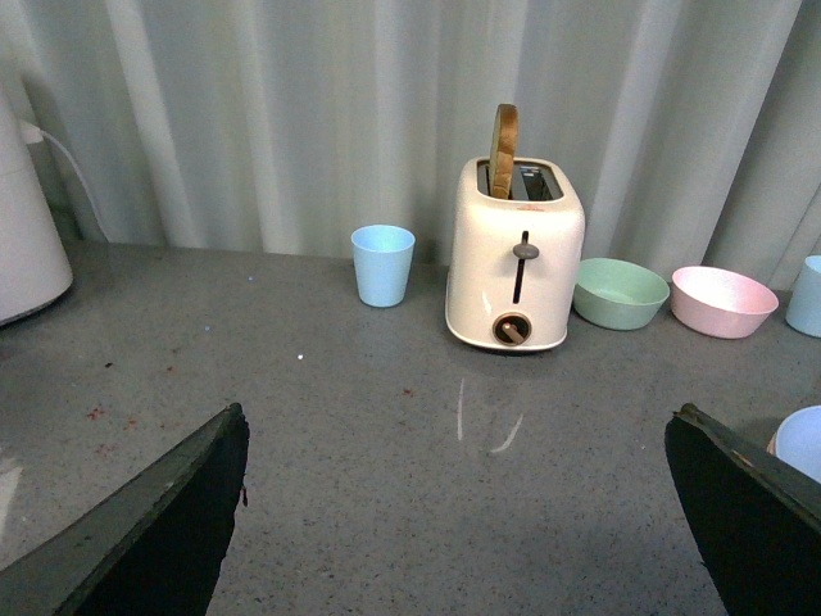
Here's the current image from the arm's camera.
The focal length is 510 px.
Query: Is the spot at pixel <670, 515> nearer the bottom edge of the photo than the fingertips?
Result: yep
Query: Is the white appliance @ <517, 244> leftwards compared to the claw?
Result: nope
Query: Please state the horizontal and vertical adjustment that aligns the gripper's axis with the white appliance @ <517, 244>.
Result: 0.093 m to the right and 0.114 m down
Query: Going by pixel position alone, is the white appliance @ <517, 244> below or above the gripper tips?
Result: above
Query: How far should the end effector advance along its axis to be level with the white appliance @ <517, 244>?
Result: 0.375 m
